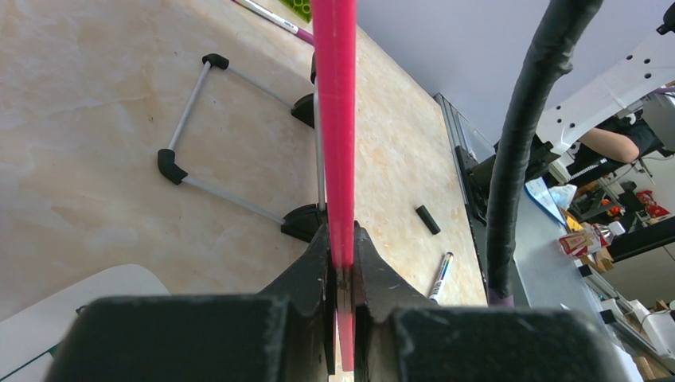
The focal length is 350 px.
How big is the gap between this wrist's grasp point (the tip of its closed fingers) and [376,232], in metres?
0.223

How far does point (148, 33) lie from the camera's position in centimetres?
28.9

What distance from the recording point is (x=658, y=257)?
2599mm

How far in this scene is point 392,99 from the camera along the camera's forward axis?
24.46 inches

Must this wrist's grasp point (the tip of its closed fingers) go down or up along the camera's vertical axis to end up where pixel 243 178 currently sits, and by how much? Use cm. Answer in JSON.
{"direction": "up", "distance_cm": 2.9}

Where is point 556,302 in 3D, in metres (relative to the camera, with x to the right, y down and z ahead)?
(0.404, 0.210, 0.644)

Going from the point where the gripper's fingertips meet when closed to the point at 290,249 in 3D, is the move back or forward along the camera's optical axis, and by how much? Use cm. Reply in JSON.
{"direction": "forward", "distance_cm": 11.6}

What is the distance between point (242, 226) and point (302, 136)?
0.142 metres

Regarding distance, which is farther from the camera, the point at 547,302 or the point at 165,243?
the point at 547,302

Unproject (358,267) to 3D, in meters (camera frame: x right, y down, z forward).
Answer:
(0.005, 0.023, 0.106)

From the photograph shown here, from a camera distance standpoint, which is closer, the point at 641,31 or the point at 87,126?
the point at 87,126

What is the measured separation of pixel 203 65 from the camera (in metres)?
0.316

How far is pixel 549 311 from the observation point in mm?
35

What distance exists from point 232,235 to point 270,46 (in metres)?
0.274

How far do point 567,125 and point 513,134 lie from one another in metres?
0.543

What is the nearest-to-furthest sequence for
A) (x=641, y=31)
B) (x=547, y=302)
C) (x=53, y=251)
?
(x=53, y=251) < (x=547, y=302) < (x=641, y=31)

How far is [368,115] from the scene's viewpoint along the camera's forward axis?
51.1 centimetres

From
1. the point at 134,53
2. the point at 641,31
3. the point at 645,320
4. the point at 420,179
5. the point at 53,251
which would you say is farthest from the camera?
the point at 645,320

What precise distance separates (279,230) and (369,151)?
0.705 ft

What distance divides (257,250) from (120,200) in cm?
9.3

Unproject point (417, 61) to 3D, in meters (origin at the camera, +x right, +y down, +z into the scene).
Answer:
(0.177, -0.309, 0.820)

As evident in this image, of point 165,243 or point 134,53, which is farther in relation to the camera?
point 134,53

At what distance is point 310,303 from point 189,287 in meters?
0.156

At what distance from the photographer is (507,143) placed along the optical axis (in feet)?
0.303

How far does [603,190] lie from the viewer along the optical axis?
9.507 feet

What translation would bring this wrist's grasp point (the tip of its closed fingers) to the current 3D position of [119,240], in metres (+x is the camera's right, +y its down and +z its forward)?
(-0.125, 0.009, 0.041)

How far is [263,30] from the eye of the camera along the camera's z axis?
43.1 centimetres
